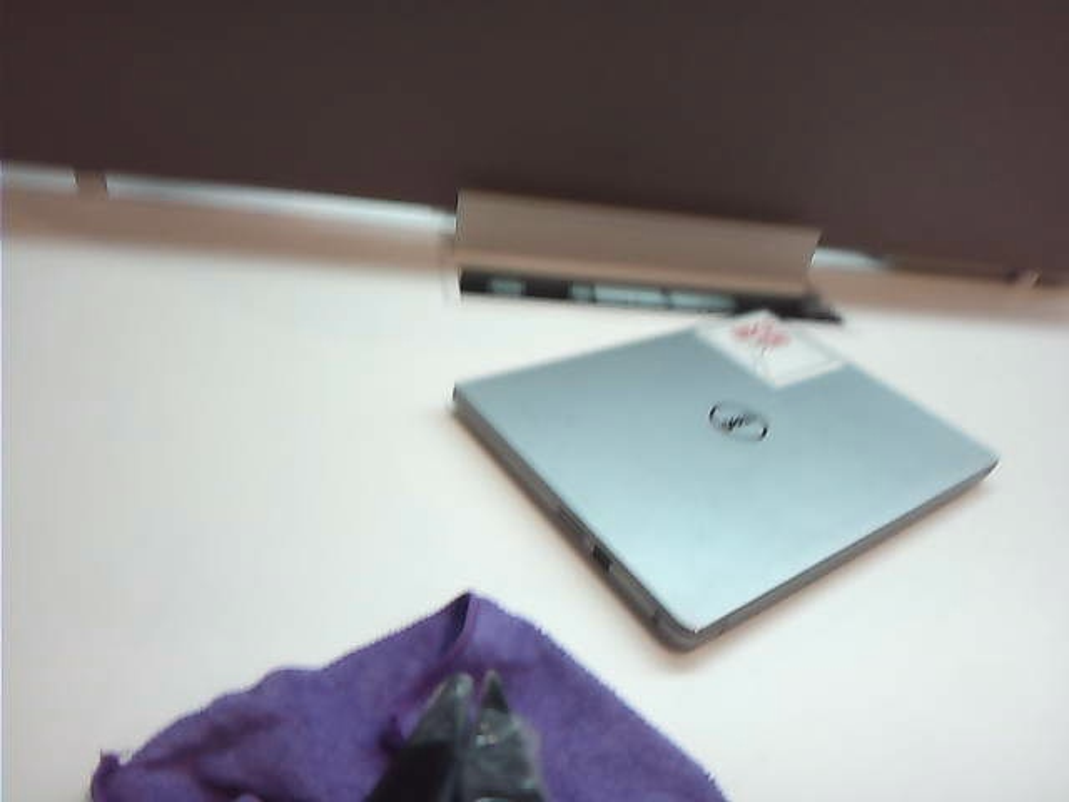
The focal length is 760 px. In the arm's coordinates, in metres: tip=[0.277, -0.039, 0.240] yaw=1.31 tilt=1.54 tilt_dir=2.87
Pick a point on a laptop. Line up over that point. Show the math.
Laptop: pixel (734, 466)
Spot straight below the gripper: below the picture
Gap right in the picture: about 0.152 m
Gap up in the picture: about 0.328 m
Picture right, in the arm's axes = (cos(yaw), sin(yaw)) = (cos(1.31), sin(1.31)) = (0.258, 0.966)
Picture up, in the arm's axes = (-sin(yaw), cos(yaw)) = (-0.966, 0.258)
Move = gap right * picture right + gap up * picture up = 0.152 * (0.258, 0.966) + 0.328 * (-0.966, 0.258) = (-0.278, 0.231) m
Goal = tip + move = (0.277, -0.039) + (-0.278, 0.231) = (-0.001, 0.192) m
Length of the move = sqrt((-0.278)^2 + 0.231^2) = 0.361 m
Lined up to begin with (within 0.02 m)? 0.361 >= 0.02, so no
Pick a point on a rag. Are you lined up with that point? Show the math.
Rag: pixel (334, 736)
Spot straight below the gripper: below the picture
Gap right in the picture: about -0.046 m
Gap up in the picture: about 0.123 m
Picture right, in the arm's axes = (cos(yaw), sin(yaw)) = (cos(1.31), sin(1.31)) = (0.258, 0.966)
Picture up, in the arm's axes = (-sin(yaw), cos(yaw)) = (-0.966, 0.258)
Move = gap right * picture right + gap up * picture up = -0.046 * (0.258, 0.966) + 0.123 * (-0.966, 0.258) = (-0.131, -0.013) m
Goal = tip + move = (0.277, -0.039) + (-0.131, -0.013) = (0.146, -0.052) m
Length of the move = sqrt((-0.131)^2 + (-0.013)^2) = 0.132 m
Lined up (within 0.02 m)? 0.132 >= 0.02, so no
